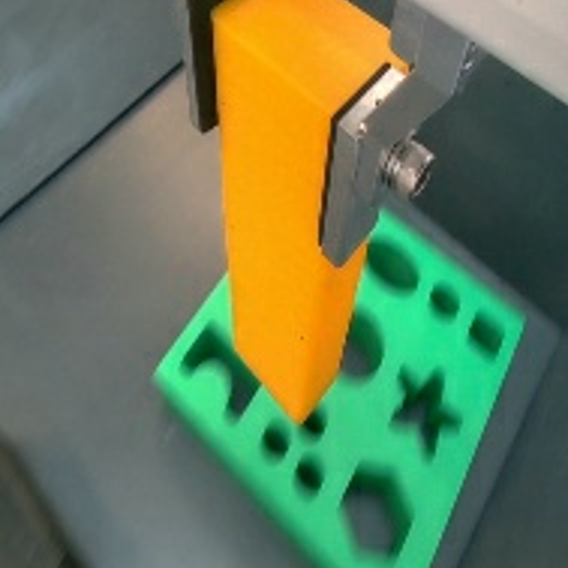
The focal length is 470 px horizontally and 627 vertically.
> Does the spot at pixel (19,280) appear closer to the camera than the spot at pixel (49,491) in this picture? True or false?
False.
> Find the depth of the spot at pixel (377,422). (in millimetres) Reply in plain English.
The depth of the spot at pixel (377,422) is 379mm.
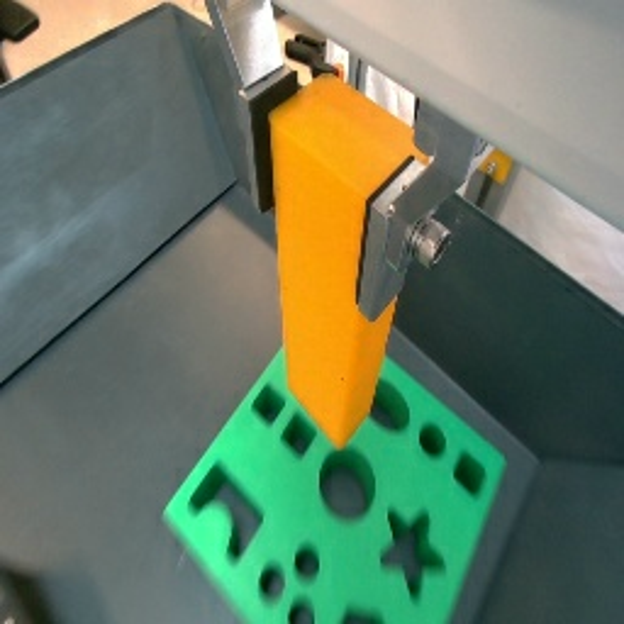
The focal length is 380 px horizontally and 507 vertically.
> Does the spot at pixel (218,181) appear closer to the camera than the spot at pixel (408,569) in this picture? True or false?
False.
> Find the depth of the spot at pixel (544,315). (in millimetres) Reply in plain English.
The depth of the spot at pixel (544,315) is 363mm.
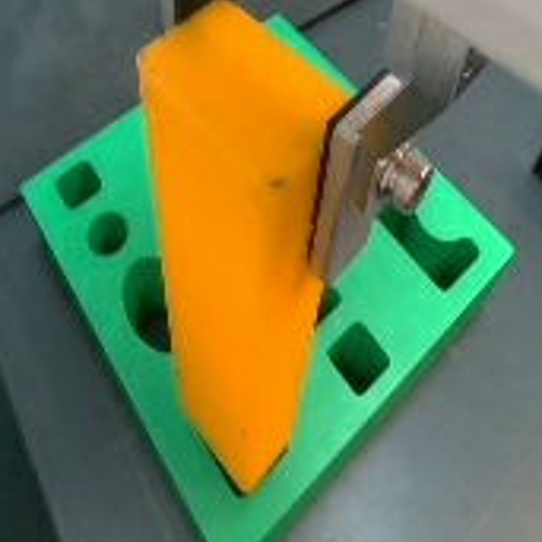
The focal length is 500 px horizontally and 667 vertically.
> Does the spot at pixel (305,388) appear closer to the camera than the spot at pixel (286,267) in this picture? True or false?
False.
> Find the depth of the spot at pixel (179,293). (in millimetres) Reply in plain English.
The depth of the spot at pixel (179,293) is 171mm.
